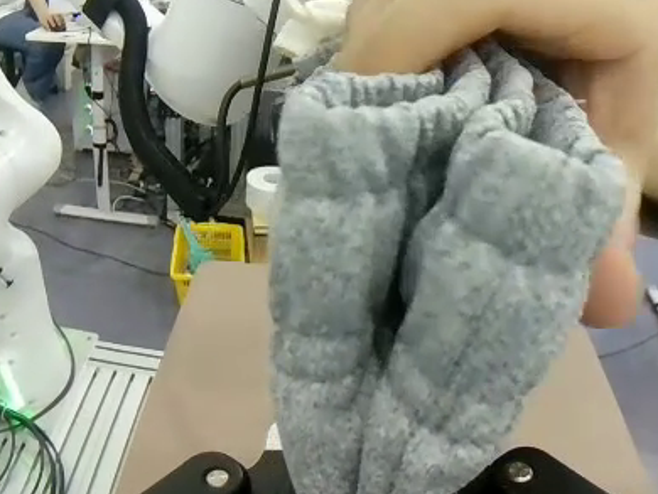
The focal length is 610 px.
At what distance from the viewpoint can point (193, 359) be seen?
0.75 meters

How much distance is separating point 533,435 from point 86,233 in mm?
2141

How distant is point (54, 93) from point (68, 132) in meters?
0.23

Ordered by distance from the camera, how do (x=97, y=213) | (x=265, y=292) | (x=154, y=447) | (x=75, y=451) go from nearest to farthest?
(x=154, y=447) → (x=75, y=451) → (x=265, y=292) → (x=97, y=213)

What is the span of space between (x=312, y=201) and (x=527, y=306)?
0.03 m

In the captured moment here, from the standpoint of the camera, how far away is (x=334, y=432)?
83 mm

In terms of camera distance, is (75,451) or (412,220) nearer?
(412,220)

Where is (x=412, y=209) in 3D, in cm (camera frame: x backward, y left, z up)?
(-7.9, -1.1, 0.5)

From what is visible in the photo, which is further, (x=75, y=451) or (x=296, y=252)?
(x=75, y=451)

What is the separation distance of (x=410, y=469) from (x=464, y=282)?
0.03 meters

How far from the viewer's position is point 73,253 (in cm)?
228.6

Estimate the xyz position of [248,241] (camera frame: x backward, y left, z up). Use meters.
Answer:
(-2.219, 0.292, 0.017)

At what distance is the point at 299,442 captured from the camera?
84 mm

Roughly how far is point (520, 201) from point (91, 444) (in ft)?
2.72

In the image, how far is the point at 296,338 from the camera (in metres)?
0.08

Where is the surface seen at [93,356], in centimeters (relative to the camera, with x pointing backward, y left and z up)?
(-90.3, 36.8, -17.3)

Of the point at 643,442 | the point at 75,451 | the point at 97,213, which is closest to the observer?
the point at 75,451

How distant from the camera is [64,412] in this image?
0.80 meters

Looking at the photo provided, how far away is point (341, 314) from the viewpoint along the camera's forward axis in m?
0.08

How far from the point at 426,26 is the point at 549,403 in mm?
710

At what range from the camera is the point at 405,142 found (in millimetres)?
75

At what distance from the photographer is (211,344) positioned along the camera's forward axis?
2.540 feet

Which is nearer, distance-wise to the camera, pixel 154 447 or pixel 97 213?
pixel 154 447
